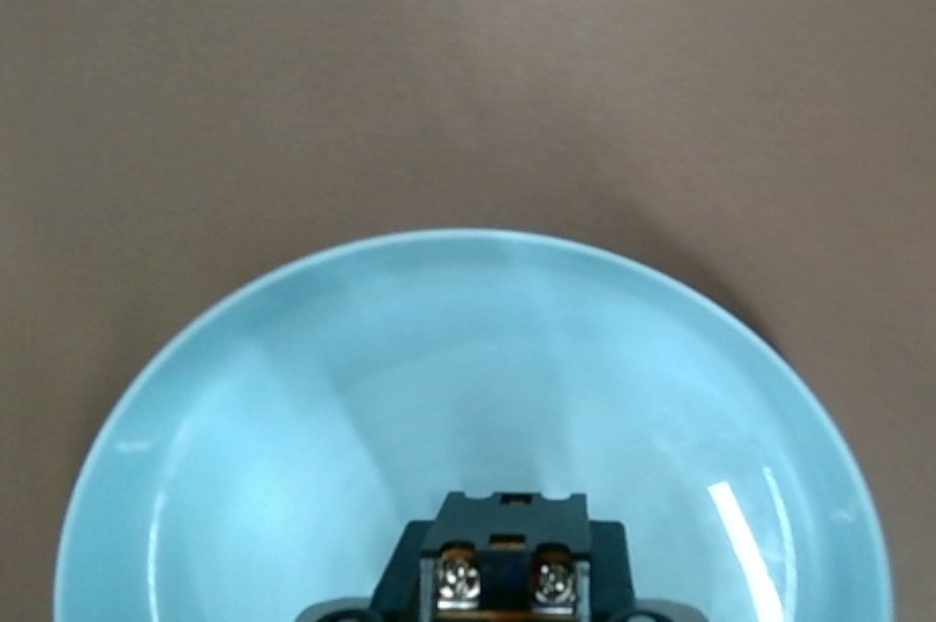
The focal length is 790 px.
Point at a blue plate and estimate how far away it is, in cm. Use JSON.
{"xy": [385, 375], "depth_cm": 18.0}
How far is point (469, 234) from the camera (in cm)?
16.8
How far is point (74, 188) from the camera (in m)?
0.178
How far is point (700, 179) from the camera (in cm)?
17.8
